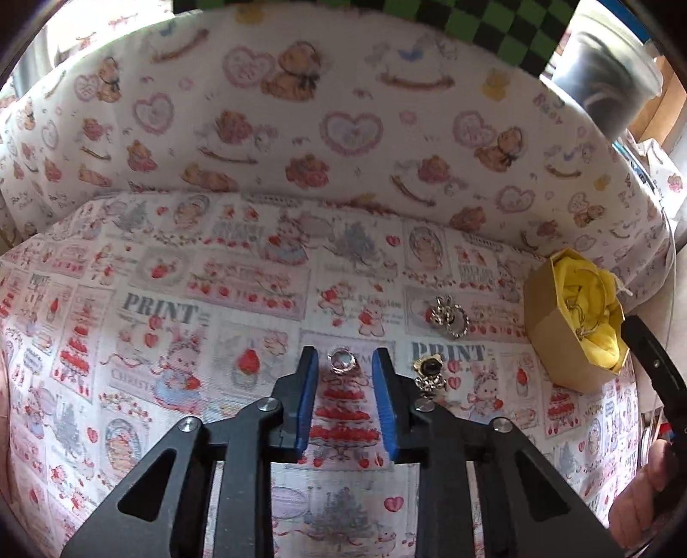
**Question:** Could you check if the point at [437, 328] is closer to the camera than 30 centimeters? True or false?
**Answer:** True

